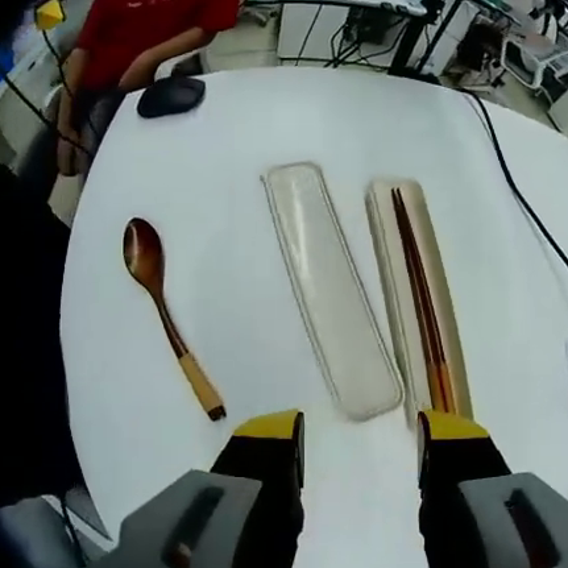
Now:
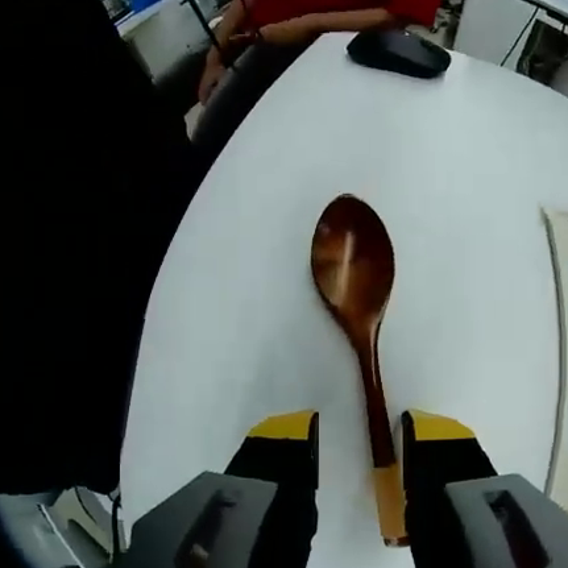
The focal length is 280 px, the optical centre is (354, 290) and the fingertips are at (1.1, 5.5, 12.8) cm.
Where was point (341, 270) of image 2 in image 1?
[134, 260]
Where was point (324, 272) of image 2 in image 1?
[130, 263]
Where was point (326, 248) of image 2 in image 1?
[127, 250]
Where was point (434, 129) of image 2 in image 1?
[189, 150]
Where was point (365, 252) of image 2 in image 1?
[150, 246]
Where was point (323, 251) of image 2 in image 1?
[127, 252]
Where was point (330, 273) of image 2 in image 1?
[134, 264]
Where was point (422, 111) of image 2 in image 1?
[186, 136]
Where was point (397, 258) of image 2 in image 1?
[165, 245]
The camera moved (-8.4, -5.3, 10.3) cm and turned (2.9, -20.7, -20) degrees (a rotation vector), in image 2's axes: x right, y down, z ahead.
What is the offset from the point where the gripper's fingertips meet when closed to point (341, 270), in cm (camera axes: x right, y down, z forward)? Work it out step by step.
Match in image 1: (134, 260)
Lens distortion: too large to triangulate
Estimated depth ≈ 13.3 cm
Right of the camera = (x − centre x) × depth / focal length = (341 − 354) × 13.3 / 280 = -0.6 cm
Down from the camera = (y − centre y) × depth / focal length = (270 − 290) × 13.3 / 280 = -0.9 cm
From the fingertips = (right, down, depth) − fingertips = (-0.6, -0.9, 13.3) − (1.1, 5.5, 12.8) = (-1.7, -6.4, 0.5) cm
Between the fingers? no
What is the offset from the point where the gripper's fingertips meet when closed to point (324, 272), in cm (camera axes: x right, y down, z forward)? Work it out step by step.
Match in image 1: (130, 263)
Lens distortion: too large to triangulate
Estimated depth ≈ 13.4 cm
Right of the camera = (x − centre x) × depth / focal length = (324 − 354) × 13.4 / 280 = -1.4 cm
Down from the camera = (y − centre y) × depth / focal length = (272 − 290) × 13.4 / 280 = -0.9 cm
From the fingertips = (right, down, depth) − fingertips = (-1.4, -0.9, 13.4) − (1.1, 5.5, 12.8) = (-2.5, -6.4, 0.6) cm
Between the fingers? no
